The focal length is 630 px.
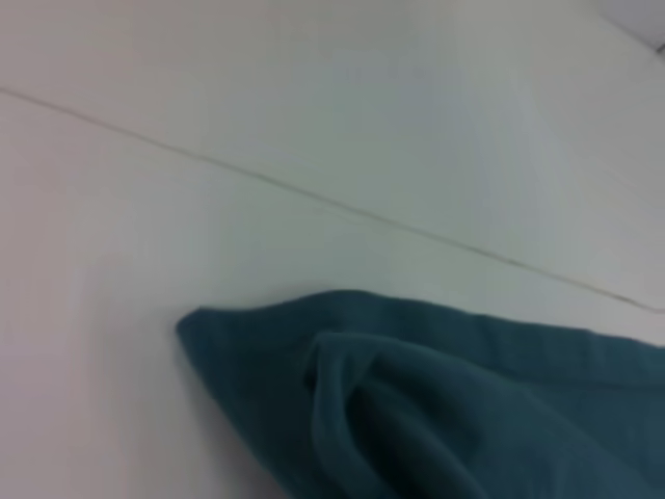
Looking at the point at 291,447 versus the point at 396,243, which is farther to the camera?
the point at 396,243

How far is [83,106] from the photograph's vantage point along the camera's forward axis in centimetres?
27.5

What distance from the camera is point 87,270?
23.0 cm

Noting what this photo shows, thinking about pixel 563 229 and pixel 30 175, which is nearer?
pixel 30 175

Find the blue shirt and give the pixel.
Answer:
[468, 417]

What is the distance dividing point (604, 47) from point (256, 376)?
0.777 metres

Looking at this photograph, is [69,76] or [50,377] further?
[69,76]

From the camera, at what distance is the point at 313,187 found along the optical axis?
1.076 ft

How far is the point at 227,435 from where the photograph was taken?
0.729 ft

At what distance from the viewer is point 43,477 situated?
18.3cm

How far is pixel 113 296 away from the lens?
22.9 centimetres

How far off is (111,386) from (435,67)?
1.258ft

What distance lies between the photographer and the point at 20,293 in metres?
0.211

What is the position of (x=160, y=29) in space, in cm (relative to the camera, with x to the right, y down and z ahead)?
(-8.7, -11.8, 33.6)

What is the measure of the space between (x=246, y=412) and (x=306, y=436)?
0.083 ft

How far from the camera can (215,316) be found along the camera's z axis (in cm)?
24.3

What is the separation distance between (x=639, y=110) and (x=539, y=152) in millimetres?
314

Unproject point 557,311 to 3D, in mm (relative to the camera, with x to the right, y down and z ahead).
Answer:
(141, 35, 387)
